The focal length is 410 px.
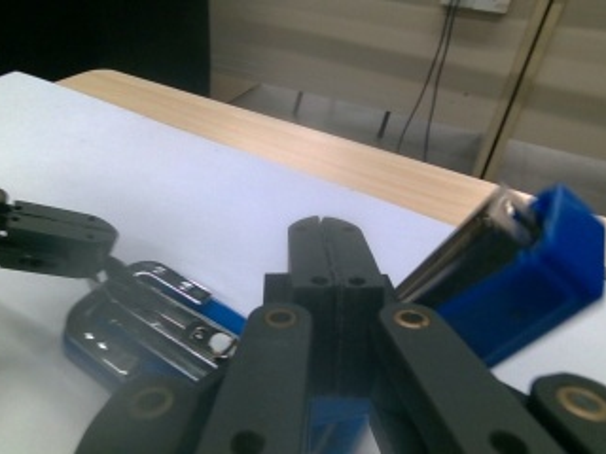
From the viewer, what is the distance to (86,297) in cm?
18.0

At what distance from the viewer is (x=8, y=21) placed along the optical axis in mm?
693

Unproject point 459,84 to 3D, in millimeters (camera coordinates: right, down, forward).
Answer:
(466, -428, 1247)

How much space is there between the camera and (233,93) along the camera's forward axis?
1.91 meters

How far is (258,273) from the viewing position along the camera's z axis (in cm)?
22.2

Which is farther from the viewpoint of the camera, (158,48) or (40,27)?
(158,48)

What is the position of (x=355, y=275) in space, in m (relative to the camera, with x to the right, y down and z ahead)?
(0.010, 0.009, 0.081)

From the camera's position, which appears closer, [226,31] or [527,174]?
[527,174]

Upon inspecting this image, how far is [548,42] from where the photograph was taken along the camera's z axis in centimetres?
111.0

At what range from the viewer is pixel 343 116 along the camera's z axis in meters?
1.81

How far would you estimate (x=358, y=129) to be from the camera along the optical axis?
1729mm

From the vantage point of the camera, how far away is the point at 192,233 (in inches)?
9.55

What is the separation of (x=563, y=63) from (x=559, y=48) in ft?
0.14

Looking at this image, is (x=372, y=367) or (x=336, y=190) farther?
(x=336, y=190)

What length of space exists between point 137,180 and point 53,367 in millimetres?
144

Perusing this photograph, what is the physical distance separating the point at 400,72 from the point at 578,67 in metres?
0.47

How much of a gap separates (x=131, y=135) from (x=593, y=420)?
1.130ft
